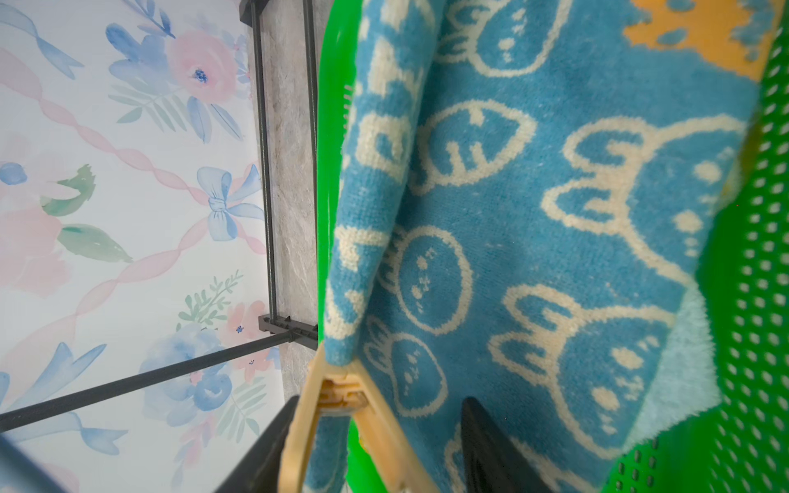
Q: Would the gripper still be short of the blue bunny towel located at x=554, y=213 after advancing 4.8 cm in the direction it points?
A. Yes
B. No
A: B.
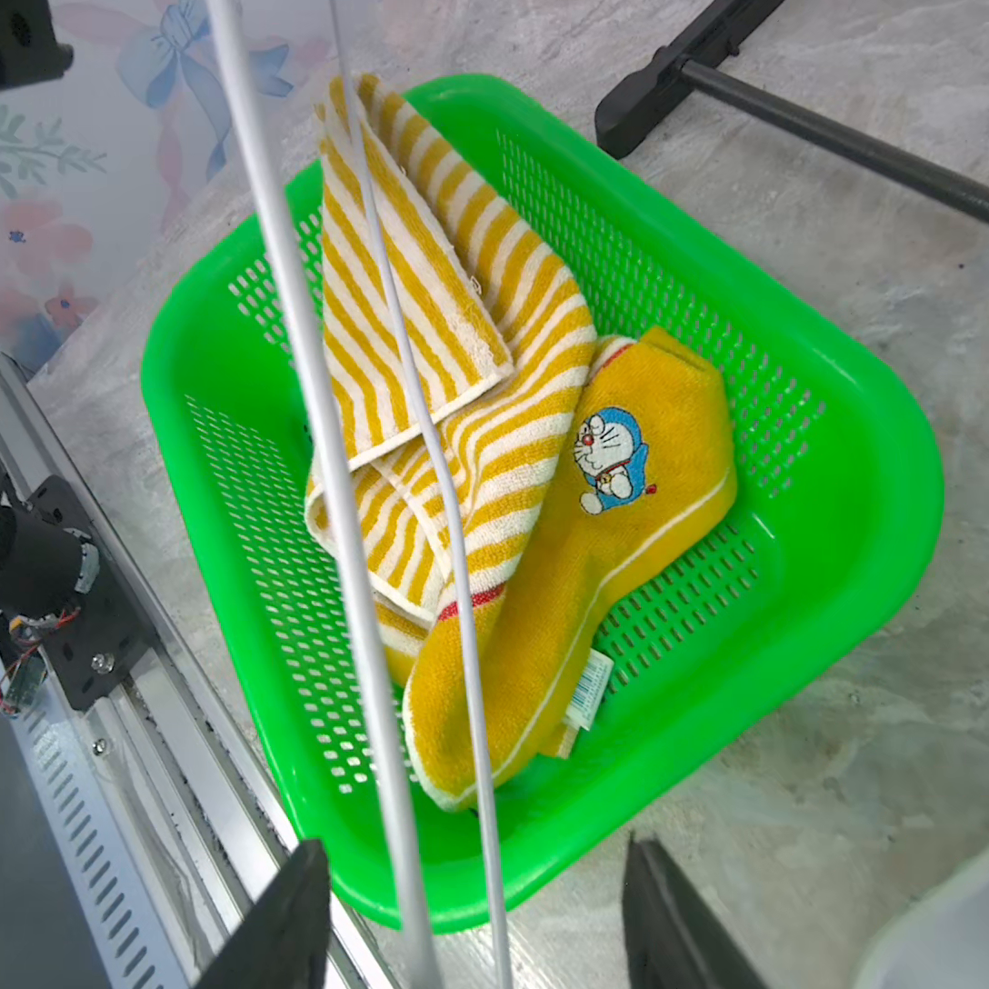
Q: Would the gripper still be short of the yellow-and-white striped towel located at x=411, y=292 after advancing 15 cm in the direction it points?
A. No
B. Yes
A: B.
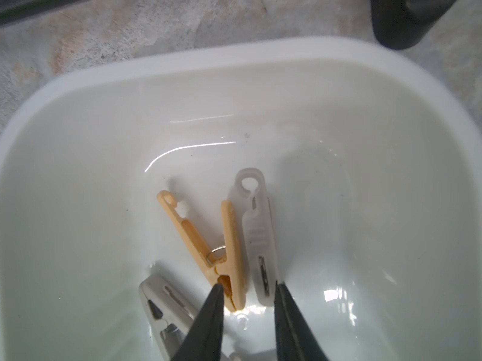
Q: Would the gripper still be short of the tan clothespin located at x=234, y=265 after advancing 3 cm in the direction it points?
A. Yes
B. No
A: B.
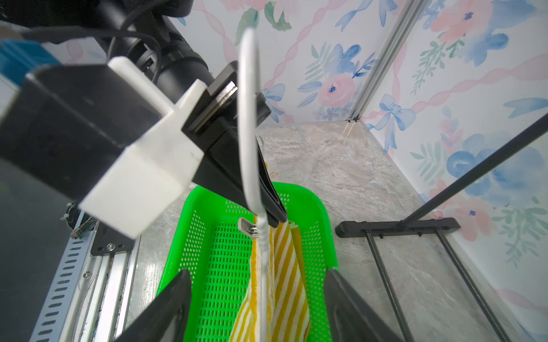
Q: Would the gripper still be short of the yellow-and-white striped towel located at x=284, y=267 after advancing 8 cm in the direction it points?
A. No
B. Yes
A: B.
